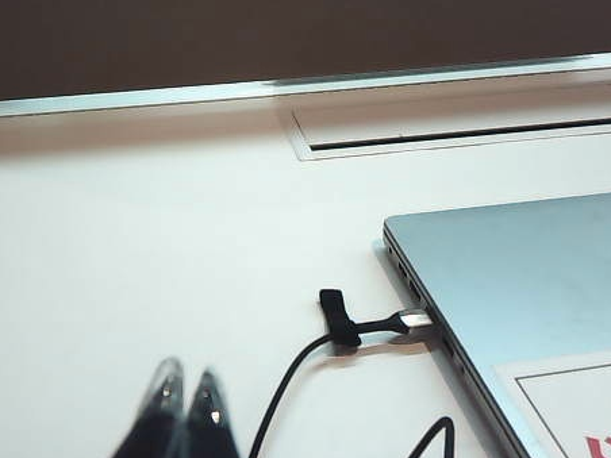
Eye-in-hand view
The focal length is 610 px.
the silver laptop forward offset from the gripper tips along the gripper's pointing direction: 19.6 cm
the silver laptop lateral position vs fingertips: right: 15.8 cm
